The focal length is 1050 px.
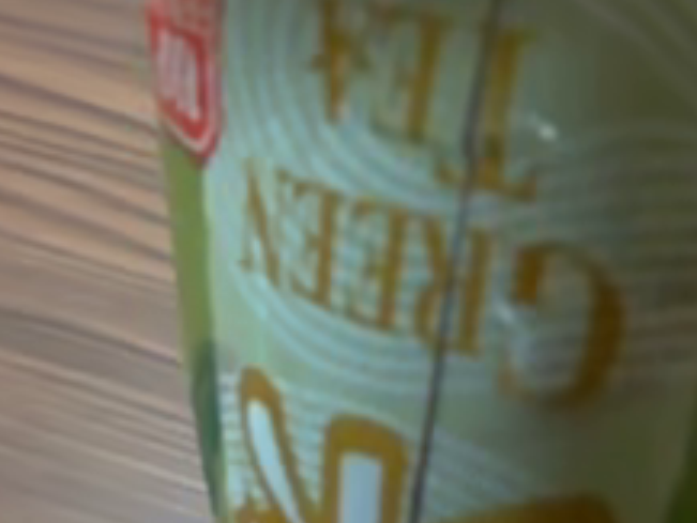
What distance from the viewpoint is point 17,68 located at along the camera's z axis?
0.288m

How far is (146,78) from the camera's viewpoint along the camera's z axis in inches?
10.98

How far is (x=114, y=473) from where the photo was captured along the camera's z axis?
1.029 ft

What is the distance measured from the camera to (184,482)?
308 mm

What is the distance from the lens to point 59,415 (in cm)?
31.3

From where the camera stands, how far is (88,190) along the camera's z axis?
0.956 ft

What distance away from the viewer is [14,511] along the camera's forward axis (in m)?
0.326
